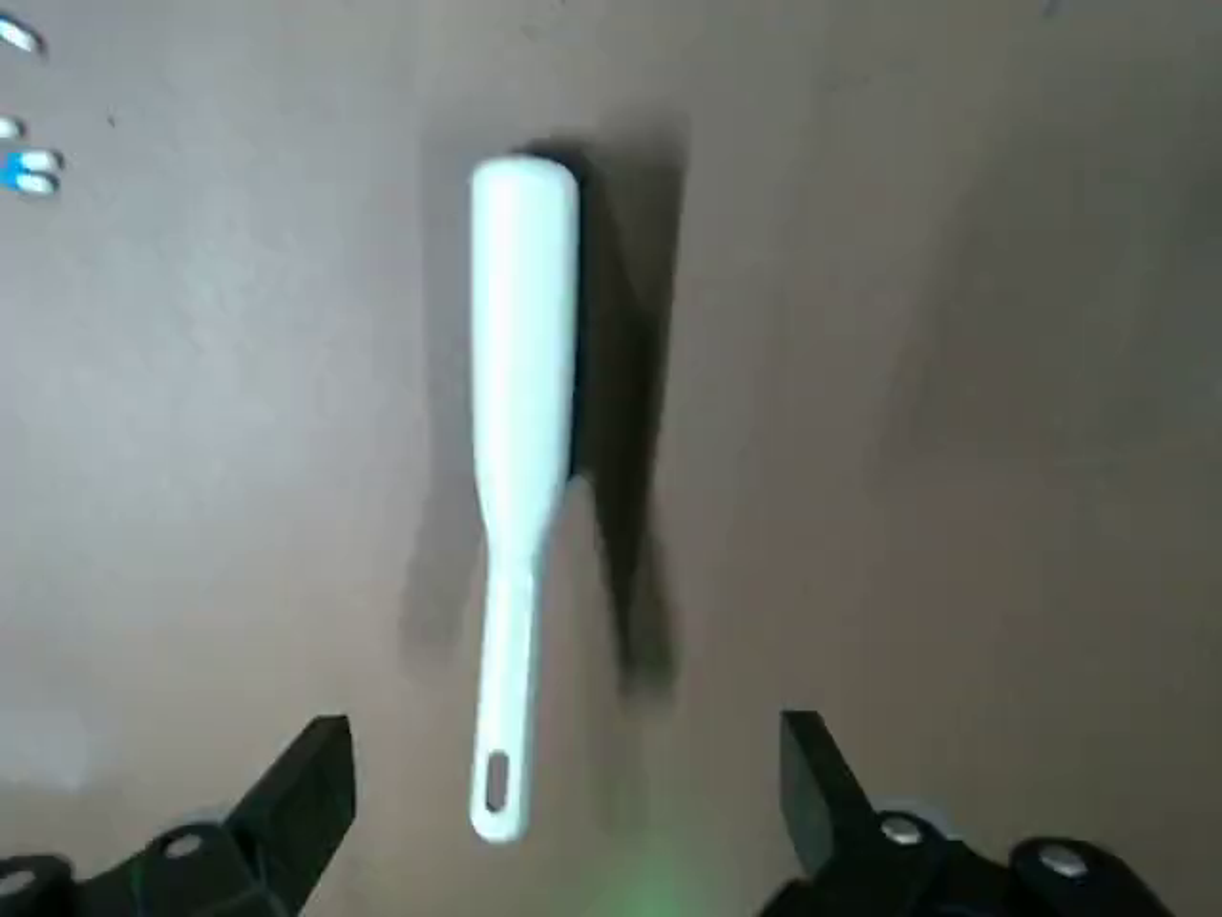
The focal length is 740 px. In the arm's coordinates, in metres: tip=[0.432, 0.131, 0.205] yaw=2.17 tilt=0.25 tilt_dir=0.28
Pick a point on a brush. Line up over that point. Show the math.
Brush: at (516, 461)
Going straight down, the gripper lands at: (629, 432)
Offset right in the picture ≈ -0.041 m
Offset up in the picture ≈ 0.005 m (measured in the arm's xy plane; from this camera angle, the point appears below the landing spot)
Picture right, in the arm's axes = (cos(yaw), sin(yaw)) = (cos(2.17), sin(2.17)) = (-0.564, 0.826)
Picture up, in the arm's axes = (-sin(yaw), cos(yaw)) = (-0.826, -0.564)
Move = offset right · picture right + offset up · picture up = -0.041 · (-0.564, 0.826) + 0.005 · (-0.826, -0.564) = (0.019, -0.037) m
New position = tip + move = (0.432, 0.131) + (0.019, -0.037) = (0.451, 0.094) m
Distance to move = √(0.019² + (-0.037)²) = 0.042 m
Lined up to begin with (within 0.02 m)? 0.042 ≥ 0.02, so no
